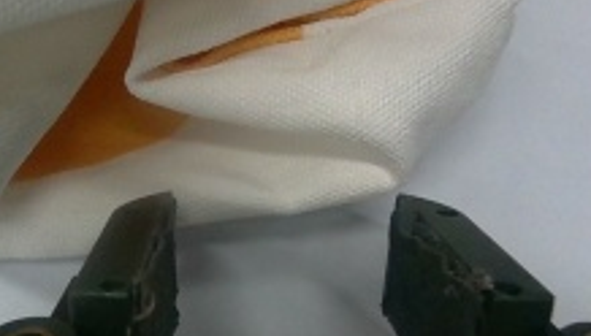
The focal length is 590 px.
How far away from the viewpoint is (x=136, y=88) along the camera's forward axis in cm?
10.2

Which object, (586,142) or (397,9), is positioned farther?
(586,142)

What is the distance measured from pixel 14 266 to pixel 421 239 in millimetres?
85

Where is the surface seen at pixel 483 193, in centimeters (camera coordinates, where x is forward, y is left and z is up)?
(13.7, -4.1, -0.6)

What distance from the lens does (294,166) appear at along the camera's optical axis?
0.110 meters

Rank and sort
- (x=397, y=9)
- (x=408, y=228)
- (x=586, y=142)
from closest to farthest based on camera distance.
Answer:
1. (x=408, y=228)
2. (x=397, y=9)
3. (x=586, y=142)

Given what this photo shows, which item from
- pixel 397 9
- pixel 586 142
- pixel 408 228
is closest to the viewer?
pixel 408 228

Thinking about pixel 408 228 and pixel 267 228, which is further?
pixel 267 228

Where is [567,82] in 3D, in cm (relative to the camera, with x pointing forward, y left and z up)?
(15.9, -6.7, 2.1)

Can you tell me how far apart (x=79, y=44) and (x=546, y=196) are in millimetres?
104

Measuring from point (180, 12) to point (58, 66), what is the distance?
0.025 metres

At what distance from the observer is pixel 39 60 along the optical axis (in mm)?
87

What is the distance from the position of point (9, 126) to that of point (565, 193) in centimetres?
11.6

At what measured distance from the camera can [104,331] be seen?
0.064 meters

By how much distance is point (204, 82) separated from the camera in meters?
0.103

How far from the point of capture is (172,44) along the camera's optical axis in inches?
4.08

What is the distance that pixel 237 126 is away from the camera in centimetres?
11.4

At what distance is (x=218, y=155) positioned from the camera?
0.376ft

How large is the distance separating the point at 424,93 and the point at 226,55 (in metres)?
0.035

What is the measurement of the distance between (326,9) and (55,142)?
2.29 inches

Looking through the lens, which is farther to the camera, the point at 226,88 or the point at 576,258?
the point at 576,258

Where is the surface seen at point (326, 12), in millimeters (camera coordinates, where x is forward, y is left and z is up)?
(114, -5, 29)

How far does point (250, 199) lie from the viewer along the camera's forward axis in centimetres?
10.9
